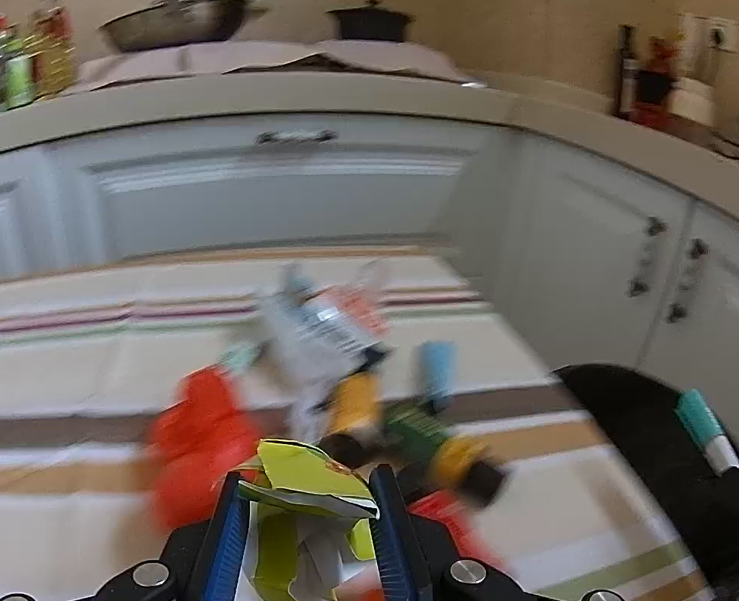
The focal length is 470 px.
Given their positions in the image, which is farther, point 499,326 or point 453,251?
point 453,251

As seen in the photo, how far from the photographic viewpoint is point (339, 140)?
731mm

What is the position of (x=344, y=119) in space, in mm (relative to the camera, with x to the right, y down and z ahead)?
(-33, -292, 716)

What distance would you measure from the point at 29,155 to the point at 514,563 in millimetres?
767

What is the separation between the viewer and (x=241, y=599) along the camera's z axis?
15.0 cm

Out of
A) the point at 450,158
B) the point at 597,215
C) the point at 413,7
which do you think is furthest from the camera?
the point at 413,7

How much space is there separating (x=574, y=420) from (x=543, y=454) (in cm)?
4.3

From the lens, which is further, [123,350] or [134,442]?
[123,350]

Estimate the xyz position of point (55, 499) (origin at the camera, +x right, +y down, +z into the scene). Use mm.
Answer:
(-153, 94, 175)

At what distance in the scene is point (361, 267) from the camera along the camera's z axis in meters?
0.447

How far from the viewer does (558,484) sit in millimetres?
220

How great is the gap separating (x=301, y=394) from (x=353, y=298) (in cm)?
9.3

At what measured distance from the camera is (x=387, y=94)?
2.316ft

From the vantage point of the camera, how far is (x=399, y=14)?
901mm

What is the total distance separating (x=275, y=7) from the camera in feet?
3.456

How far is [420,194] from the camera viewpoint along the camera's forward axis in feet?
2.714

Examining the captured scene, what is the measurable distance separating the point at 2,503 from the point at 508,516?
256mm

